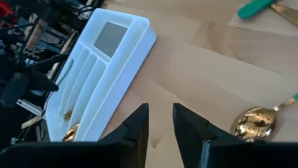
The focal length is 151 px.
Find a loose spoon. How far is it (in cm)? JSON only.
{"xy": [255, 123], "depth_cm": 17.8}
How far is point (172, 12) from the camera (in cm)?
33.3
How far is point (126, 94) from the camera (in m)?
0.343
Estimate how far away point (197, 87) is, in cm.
24.3
